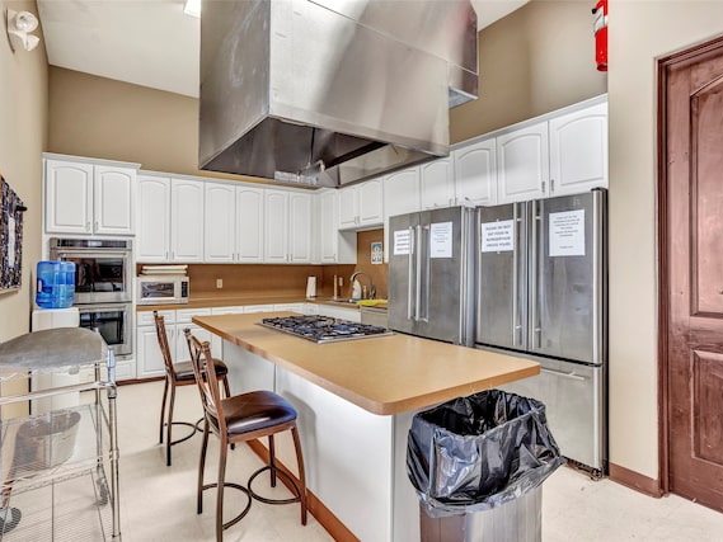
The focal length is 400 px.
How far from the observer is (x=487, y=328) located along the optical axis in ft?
9.90

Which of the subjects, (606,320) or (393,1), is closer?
(393,1)

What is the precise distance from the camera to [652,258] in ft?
7.60

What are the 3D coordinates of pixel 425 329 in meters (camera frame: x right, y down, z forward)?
(0.53, 0.49, 3.42)

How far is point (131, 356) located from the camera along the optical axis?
419cm

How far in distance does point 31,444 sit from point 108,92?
4403 mm

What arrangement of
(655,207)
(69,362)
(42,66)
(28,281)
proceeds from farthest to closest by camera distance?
(42,66), (28,281), (655,207), (69,362)

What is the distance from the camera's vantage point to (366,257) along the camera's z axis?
5.29 meters

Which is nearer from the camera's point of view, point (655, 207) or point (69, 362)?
point (69, 362)

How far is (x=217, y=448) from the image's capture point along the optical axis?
278 centimetres

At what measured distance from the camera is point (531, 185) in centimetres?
294

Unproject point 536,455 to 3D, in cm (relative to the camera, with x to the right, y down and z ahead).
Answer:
(60, 64, 142)

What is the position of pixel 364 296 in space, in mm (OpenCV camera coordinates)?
(26, 331, 5256)

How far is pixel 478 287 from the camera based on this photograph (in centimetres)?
312

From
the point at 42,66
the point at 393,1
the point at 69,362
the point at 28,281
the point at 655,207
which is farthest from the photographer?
the point at 42,66

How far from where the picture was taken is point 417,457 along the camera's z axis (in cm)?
136

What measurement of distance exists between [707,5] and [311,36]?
207 cm

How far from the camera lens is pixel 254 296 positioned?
5.58 m

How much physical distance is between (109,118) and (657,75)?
5182 mm

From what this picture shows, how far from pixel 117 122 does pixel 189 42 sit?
1.48 meters

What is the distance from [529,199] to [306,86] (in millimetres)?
1931

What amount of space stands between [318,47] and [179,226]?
12.2ft

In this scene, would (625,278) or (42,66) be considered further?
(42,66)
